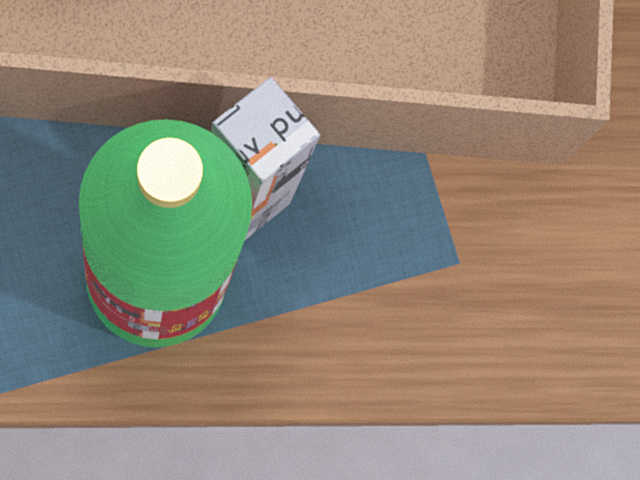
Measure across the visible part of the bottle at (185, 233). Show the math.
Actual size: about 8.3 cm
Edge pixels: (82, 233), (246, 233)
Size in the image = 246 - 82 = 164 px
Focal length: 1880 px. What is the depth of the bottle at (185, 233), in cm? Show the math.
Depth = focal length * actual size / size in the image = 1880 * 8.3 / 164 = 95.1 cm
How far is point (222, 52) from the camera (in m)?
1.22
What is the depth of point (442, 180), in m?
1.22
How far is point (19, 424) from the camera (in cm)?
116.3
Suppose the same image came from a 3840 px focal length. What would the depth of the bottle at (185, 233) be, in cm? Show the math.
Depth = focal length * actual size / size in the image = 3840 * 8.3 / 164 = 194.3 cm
